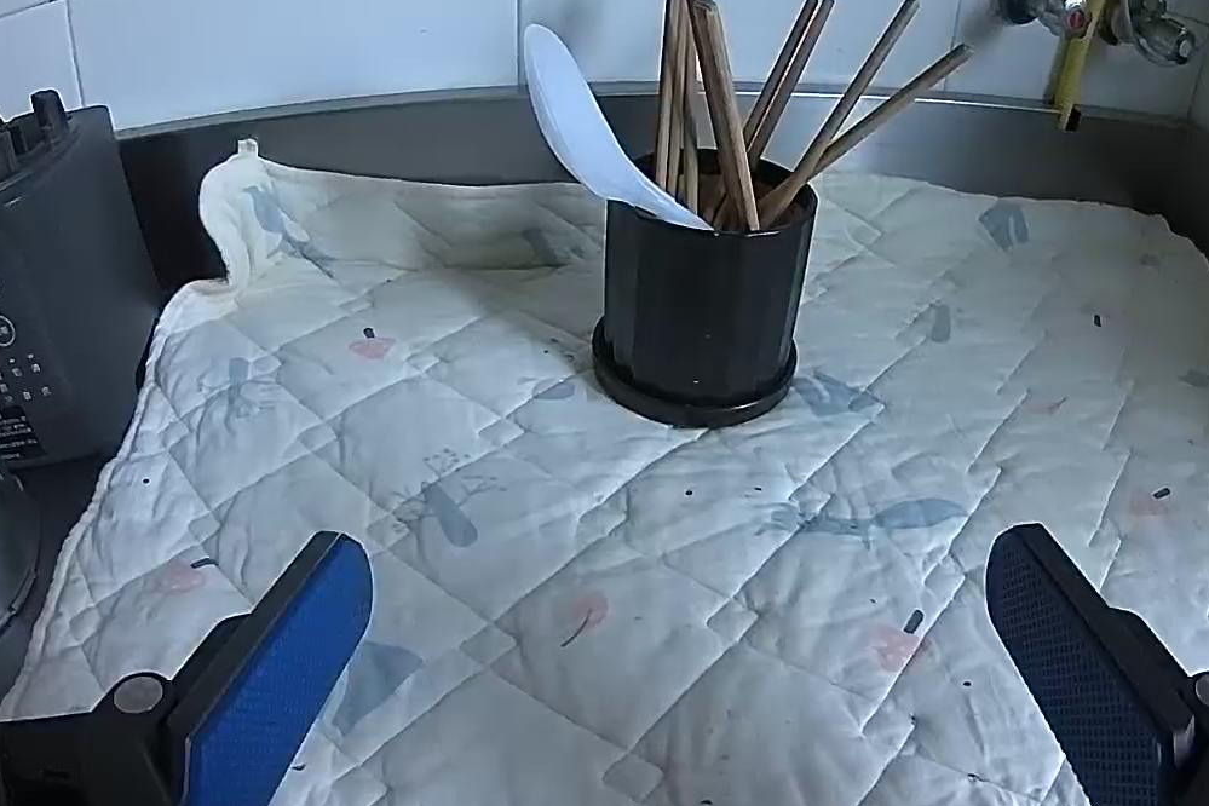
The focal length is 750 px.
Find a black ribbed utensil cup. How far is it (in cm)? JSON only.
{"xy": [697, 329], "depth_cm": 34.9}
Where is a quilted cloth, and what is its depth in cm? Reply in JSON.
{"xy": [684, 744], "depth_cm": 22.9}
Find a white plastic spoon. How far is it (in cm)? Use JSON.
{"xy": [569, 116], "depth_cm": 29.4}
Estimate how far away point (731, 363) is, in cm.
36.2
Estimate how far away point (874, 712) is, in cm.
24.3
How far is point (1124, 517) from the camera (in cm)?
32.3
